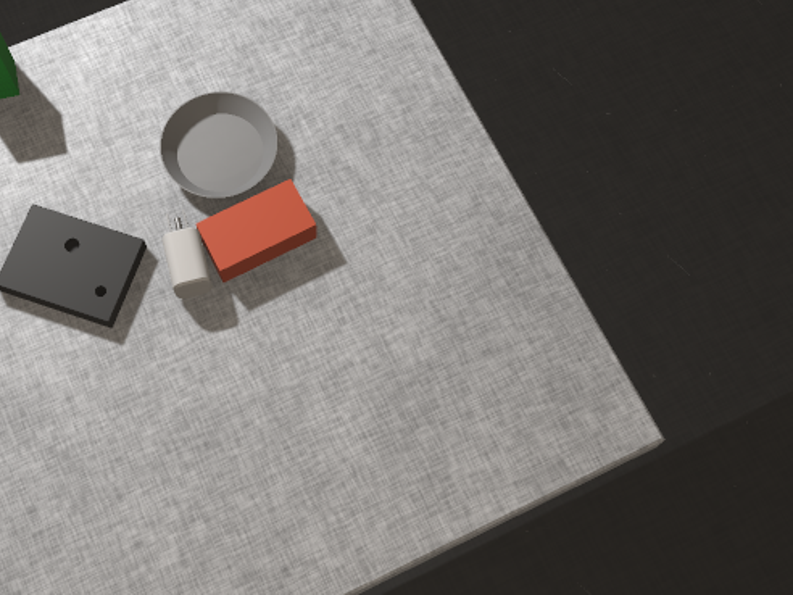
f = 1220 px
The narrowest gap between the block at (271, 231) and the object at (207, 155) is 0.4 in.
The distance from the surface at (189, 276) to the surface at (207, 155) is 4.6 in.
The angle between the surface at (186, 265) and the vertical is 90 deg.
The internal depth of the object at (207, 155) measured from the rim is 0.6 in.
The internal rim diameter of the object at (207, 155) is 3.6 in.
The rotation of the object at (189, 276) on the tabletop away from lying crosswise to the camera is 74 deg.
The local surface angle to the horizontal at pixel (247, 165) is 1 deg.
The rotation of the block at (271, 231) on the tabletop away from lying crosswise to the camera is 29 deg.
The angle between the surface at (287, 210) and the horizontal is 0 deg.
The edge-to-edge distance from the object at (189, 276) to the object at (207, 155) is 0.7 in.
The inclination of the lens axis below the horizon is 71 deg.
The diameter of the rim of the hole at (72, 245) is 0.5 in.
